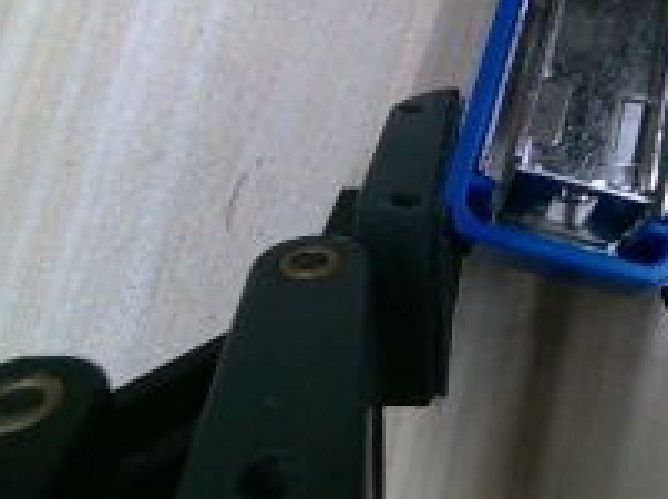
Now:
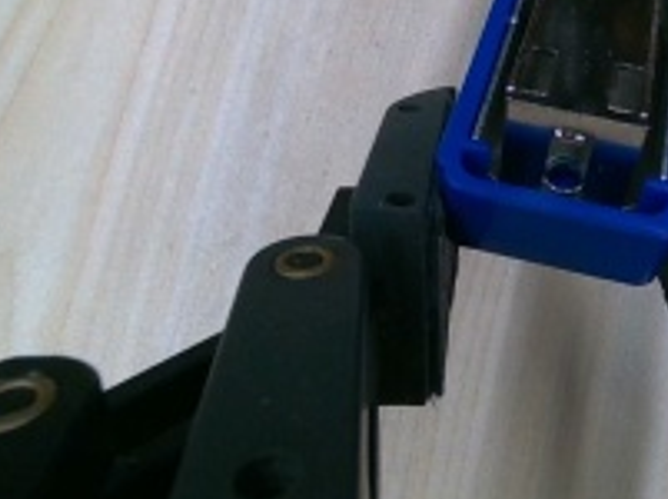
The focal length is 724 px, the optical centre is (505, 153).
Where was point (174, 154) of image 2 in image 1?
[79, 50]
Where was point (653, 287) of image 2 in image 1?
hidden
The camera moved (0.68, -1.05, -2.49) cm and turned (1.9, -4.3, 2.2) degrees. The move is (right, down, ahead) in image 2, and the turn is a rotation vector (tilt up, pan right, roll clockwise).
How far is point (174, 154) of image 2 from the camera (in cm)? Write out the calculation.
Same point in image 1: (79, 50)
Lens distortion: small
With the camera's turn undone = (79, 50) rotated by (-1.9, 4.3, -2.2) degrees = (148, 93)
Disparity in y = 93 − 154 = -61 px
Pixels from centre = 93 − 153 = -60 px
Depth = (focal length × move down − pixels from centre × move ahead) / disparity = (724 × (-1.05) − (-60) × (-2.49)) / (-61) = (-760.2 − 149.4) / (-61) = -909.6 / (-61) = 14.9 cm
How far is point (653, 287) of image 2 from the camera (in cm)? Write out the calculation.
Same point in image 1: hidden, so can't triangulate
Depth by eye ≈ 13.6 cm
